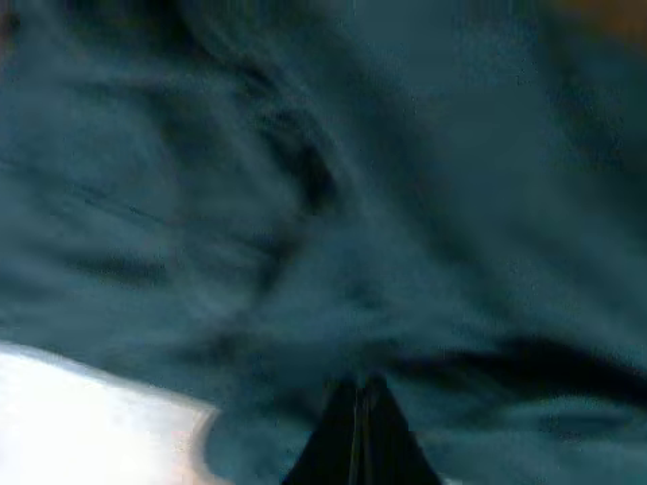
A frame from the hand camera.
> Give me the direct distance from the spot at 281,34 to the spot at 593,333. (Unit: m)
Approximately 0.155 m.
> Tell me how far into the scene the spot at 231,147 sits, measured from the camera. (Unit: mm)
Approximately 166 mm.
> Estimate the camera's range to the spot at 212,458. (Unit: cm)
Approximately 23.1 cm.
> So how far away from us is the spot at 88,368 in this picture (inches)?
Approximately 9.1 in.
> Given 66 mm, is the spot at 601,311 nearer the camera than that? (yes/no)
No.
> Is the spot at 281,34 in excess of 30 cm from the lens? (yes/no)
No.
